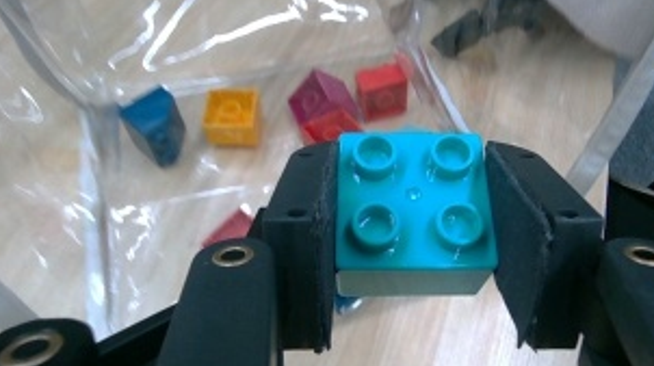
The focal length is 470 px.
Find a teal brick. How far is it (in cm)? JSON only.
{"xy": [416, 217], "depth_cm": 11.1}
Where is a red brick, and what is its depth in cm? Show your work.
Position in the image: (382, 89)
Edges: (357, 98), (407, 85)
Apparent size = sqrt((407 - 357)^2 + (98 - 85)^2) = 52 px
Actual size ≈ 3.5 cm
Depth = focal length * actual size / apparent size = 470 * 3.5 / 52 = 31.6 cm
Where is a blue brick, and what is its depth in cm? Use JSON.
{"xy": [154, 124], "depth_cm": 27.7}
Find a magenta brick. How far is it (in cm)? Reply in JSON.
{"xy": [319, 102], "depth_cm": 30.9}
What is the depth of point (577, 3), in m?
0.172
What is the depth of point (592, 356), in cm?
7.8
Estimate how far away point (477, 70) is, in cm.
36.8
